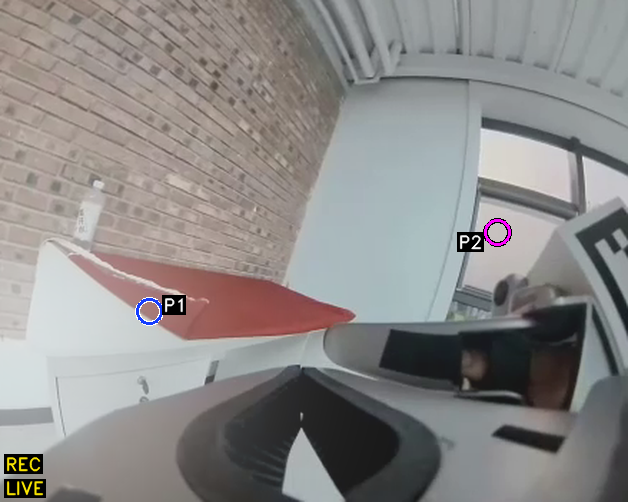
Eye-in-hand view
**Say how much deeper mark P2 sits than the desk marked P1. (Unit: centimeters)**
106 centimetres.

